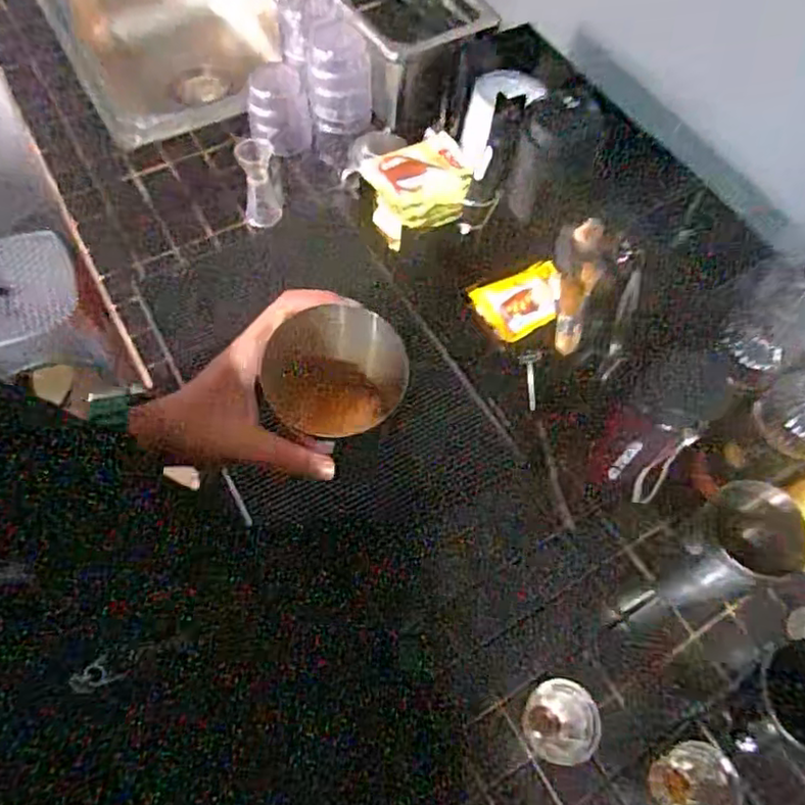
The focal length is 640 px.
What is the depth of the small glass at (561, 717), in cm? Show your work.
Opposite edges: (561, 677), (561, 766)
Physical size ≈ 7.7 cm
Apparent size = 766 - 677 = 89 px
Depth = focal length · physical size / apparent size = 640 · 7.7 / 89 = 55.4 cm
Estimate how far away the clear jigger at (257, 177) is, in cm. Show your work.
Opposite edges: (252, 137), (268, 228)
Physical size ≈ 11.8 cm
Apparent size = √((268 - 252)² + (228 - 137)²) = 92 px
Depth = focal length · physical size / apparent size = 640 · 11.8 / 92 = 82.1 cm
